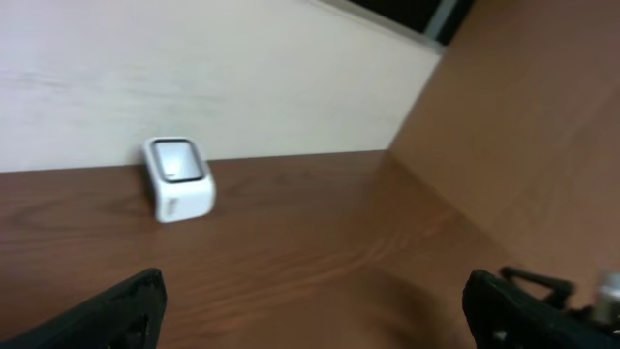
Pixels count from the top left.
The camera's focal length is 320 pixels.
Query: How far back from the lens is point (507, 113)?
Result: 84.6 centimetres
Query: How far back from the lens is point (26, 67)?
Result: 39.4 centimetres
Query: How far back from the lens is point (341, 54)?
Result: 71.0 centimetres
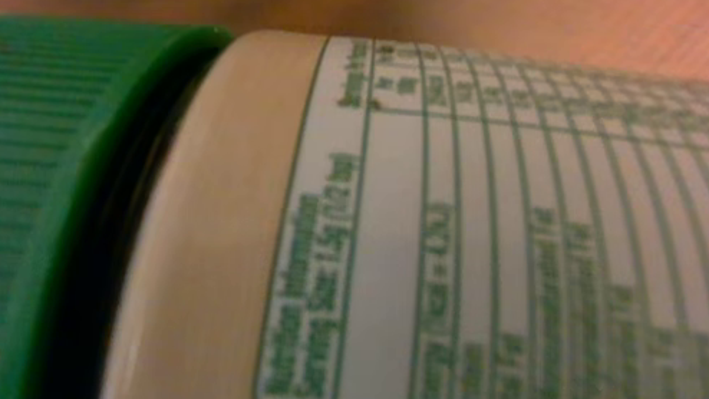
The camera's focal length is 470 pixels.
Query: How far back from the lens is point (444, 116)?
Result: 6.7 centimetres
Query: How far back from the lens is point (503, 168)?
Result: 6.3 centimetres
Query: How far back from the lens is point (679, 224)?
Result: 6.2 centimetres
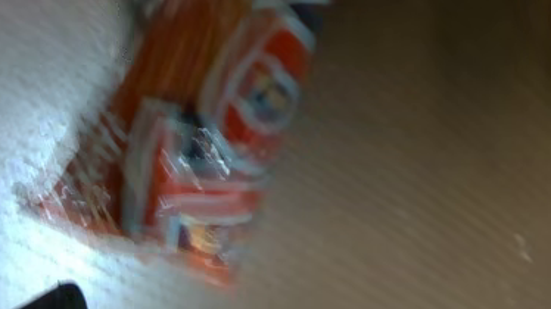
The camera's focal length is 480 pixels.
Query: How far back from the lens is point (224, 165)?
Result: 9.5 centimetres
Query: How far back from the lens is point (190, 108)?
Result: 9.4 centimetres
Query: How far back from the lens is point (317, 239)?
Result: 14.3 centimetres
